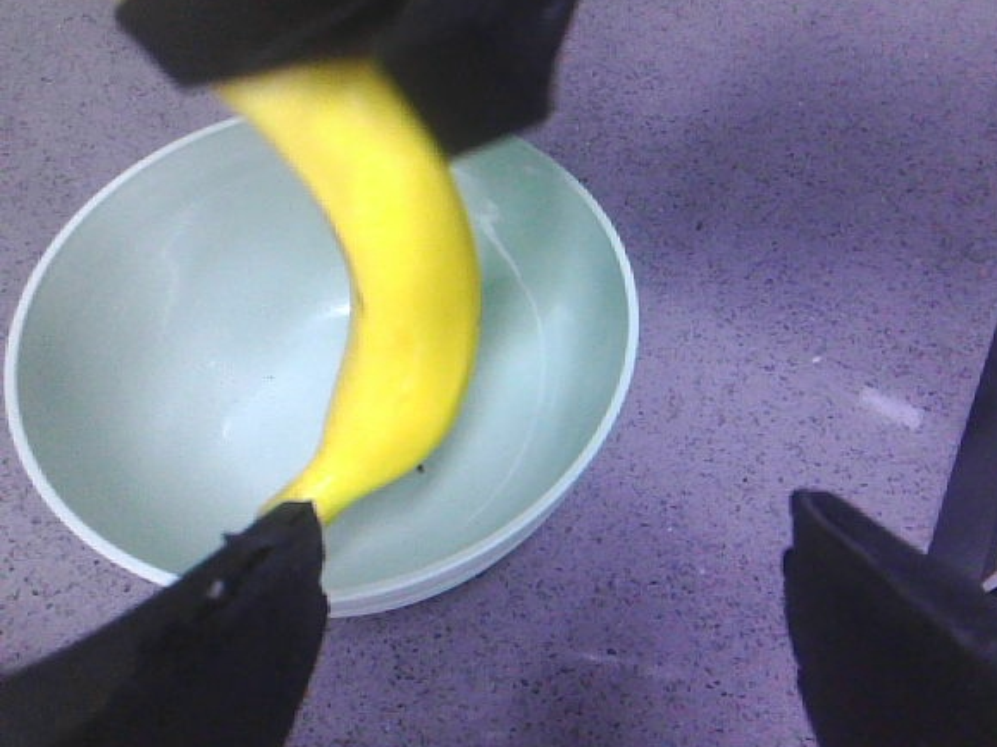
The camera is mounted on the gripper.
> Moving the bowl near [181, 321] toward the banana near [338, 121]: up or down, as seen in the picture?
up
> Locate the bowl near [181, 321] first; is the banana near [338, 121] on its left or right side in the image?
right
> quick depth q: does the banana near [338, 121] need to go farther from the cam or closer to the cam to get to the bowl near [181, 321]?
farther
